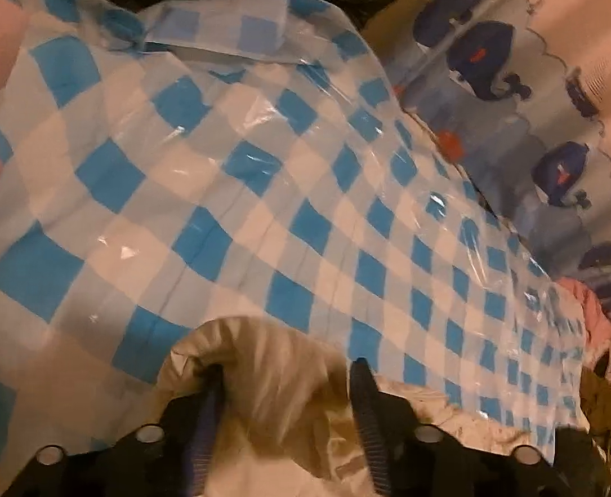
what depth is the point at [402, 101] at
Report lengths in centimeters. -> 79.3 cm
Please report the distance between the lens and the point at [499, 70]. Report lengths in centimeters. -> 71.6 cm
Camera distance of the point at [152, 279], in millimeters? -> 255 mm
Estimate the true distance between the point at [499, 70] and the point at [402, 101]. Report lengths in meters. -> 0.291 m
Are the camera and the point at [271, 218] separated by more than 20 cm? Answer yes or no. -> yes
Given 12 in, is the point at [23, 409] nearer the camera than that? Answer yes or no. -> yes
